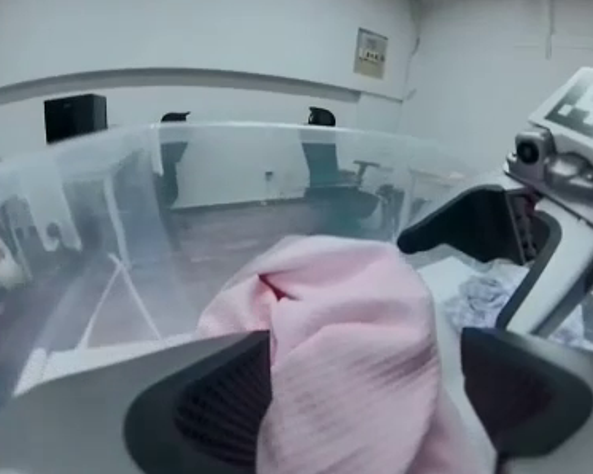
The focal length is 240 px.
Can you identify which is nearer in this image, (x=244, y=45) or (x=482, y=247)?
(x=482, y=247)

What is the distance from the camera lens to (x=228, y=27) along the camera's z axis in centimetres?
181.2

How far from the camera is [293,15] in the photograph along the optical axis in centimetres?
187.6

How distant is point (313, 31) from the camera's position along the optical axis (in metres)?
2.002

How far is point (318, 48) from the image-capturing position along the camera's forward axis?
2115 mm

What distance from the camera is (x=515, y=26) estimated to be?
43.33 inches

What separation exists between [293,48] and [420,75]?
1.617 meters

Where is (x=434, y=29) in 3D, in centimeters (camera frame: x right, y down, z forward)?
(151.1, -253.6, 193.0)

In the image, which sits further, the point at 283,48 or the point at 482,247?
the point at 283,48

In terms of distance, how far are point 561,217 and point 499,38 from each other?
9.352 ft

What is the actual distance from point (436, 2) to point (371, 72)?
4.270 feet

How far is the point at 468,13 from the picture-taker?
148.3 centimetres

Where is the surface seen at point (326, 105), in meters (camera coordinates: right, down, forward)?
(0.291, -1.523, 2.539)

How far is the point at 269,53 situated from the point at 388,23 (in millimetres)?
1553

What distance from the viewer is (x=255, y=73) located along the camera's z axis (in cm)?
211.4

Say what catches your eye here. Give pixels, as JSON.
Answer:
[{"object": "pink garment", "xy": [363, 363]}]

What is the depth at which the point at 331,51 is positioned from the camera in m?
2.157
